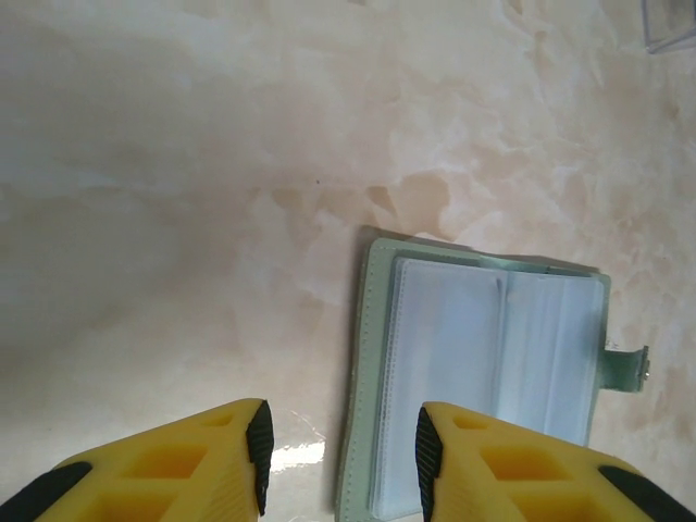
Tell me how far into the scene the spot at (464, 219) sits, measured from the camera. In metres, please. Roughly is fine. About 0.18 m.
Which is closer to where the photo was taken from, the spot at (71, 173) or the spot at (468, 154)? The spot at (71, 173).
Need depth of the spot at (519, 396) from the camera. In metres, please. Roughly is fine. About 0.20 m.
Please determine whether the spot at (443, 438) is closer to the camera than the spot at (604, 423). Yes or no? Yes.
